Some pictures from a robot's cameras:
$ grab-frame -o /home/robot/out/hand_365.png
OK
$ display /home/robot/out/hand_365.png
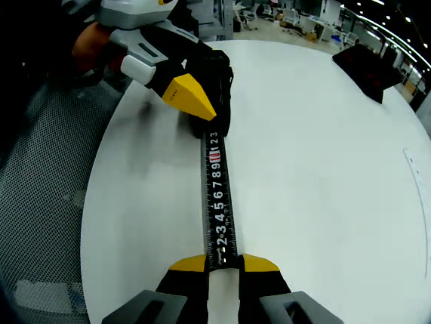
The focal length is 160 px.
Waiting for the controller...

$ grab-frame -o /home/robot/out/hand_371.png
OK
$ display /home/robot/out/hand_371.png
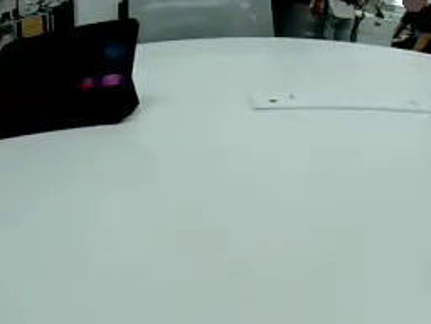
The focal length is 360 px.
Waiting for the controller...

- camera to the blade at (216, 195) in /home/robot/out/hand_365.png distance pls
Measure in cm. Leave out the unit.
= 12.3
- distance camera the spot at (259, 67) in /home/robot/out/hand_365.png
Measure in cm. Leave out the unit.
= 28.4
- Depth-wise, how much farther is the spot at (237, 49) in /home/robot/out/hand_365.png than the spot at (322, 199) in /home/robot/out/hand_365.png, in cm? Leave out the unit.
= 21.6
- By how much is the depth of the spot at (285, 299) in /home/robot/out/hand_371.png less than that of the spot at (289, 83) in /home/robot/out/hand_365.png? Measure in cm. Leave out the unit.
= 5.2
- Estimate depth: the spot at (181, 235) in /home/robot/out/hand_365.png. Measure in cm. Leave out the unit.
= 13.3
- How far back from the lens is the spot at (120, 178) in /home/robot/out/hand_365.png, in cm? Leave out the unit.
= 17.2
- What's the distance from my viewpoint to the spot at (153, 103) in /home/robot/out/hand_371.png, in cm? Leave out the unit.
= 50.2
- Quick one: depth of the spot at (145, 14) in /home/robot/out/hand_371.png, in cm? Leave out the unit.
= 108.4
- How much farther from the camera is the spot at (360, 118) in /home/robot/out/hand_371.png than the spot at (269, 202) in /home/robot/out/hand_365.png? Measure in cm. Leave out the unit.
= 30.3
